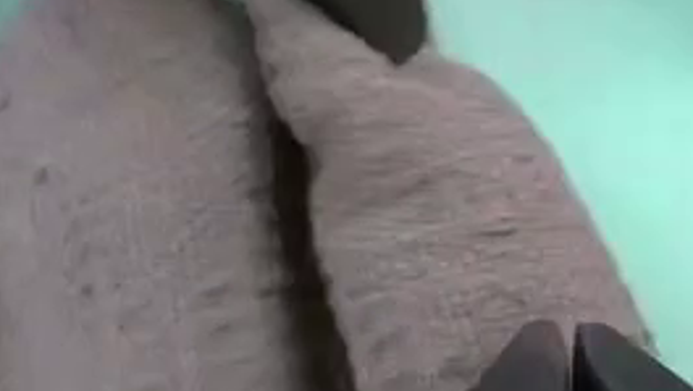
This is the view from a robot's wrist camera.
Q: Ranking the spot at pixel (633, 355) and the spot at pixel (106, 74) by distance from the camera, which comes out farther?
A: The spot at pixel (106, 74).
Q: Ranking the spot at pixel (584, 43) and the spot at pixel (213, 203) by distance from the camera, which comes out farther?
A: The spot at pixel (584, 43).
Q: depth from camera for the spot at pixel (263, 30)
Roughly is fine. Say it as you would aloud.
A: Fifteen centimetres.
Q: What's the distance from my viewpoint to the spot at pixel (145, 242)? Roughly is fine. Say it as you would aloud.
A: Fourteen centimetres.
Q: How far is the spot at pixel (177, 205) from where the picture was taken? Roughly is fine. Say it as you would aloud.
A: Fourteen centimetres.
